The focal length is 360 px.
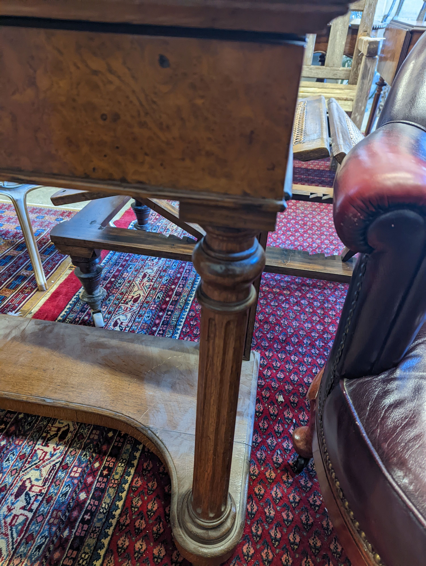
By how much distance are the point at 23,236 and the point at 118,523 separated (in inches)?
44.3

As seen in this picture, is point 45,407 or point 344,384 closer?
point 344,384

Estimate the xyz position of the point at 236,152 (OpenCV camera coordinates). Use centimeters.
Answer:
(2, -11, 30)

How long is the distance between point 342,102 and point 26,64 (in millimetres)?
2351

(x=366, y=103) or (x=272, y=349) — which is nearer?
(x=272, y=349)

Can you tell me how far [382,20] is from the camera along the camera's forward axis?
3236 millimetres

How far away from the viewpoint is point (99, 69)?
0.29m

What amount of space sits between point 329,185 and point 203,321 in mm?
2158

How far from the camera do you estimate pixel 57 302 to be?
1.47 meters

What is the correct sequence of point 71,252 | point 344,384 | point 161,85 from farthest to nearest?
point 71,252, point 344,384, point 161,85

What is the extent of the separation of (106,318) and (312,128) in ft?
3.27

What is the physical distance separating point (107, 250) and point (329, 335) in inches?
41.9

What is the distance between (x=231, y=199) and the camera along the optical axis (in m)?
0.32

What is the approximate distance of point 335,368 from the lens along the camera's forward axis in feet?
2.26

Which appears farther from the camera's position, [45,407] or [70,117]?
[45,407]

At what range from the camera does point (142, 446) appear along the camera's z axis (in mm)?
988

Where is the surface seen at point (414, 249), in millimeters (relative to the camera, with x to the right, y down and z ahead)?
(296, -49, 525)

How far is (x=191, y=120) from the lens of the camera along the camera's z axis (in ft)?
0.98

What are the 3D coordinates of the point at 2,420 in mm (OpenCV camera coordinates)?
(-619, 405, 1053)

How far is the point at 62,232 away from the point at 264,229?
0.95m

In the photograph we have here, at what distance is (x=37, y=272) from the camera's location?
1483 millimetres

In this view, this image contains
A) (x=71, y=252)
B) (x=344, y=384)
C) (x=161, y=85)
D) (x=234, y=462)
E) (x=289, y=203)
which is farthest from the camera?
(x=289, y=203)

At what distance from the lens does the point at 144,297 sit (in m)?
1.50
